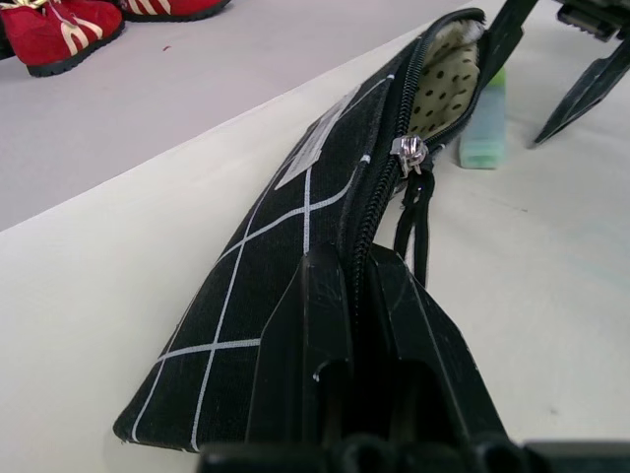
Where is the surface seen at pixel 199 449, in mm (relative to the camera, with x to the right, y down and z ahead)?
(-33, 60, 108)

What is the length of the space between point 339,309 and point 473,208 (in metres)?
0.171

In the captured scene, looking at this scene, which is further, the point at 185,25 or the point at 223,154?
the point at 185,25

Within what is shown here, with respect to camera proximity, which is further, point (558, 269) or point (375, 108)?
point (558, 269)

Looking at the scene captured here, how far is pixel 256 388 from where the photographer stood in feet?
0.198

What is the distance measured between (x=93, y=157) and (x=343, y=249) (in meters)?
0.305

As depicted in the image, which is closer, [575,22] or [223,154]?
[575,22]

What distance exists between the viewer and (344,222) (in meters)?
0.093

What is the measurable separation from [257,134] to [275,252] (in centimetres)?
20.4

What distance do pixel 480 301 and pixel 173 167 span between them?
227 mm

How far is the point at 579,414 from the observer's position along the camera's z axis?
0.462ft

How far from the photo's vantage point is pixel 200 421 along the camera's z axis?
0.112m

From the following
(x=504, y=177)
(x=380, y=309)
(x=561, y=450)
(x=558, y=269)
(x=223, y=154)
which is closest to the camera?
(x=561, y=450)

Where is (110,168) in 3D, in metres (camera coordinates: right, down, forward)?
(-0.160, -0.053, 0.297)

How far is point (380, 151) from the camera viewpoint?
0.102 meters

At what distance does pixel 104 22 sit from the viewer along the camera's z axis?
0.496 meters

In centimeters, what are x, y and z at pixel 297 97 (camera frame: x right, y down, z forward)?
(-1.7, -12.4, 34.1)

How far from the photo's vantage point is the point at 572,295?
17.1cm

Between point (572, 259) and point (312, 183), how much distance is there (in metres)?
0.139

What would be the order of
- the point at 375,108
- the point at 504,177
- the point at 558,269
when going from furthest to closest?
the point at 504,177 → the point at 558,269 → the point at 375,108

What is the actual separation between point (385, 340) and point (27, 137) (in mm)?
419

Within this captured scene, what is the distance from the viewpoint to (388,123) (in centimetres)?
11.0

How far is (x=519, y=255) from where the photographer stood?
7.40 inches
